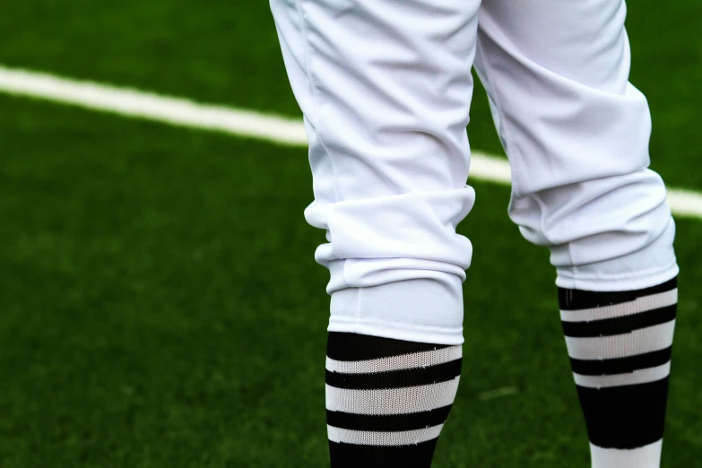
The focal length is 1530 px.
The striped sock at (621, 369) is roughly 0.1 m across.
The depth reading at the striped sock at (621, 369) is 1.5 m.
